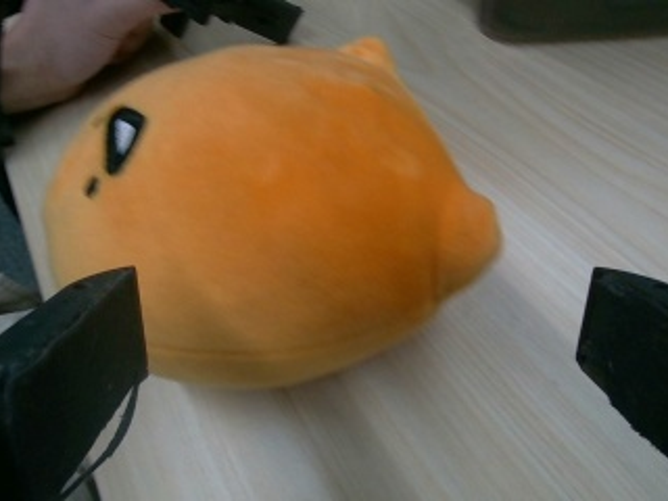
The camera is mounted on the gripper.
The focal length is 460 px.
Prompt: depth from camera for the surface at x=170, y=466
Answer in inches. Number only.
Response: 6.7

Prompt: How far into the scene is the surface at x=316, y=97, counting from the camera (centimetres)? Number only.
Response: 13.4

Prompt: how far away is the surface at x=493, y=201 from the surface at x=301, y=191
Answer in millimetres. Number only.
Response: 118

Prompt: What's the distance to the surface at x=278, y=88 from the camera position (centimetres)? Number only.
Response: 13.2

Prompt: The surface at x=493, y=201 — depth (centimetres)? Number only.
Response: 21.0

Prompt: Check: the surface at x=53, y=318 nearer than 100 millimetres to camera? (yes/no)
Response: yes

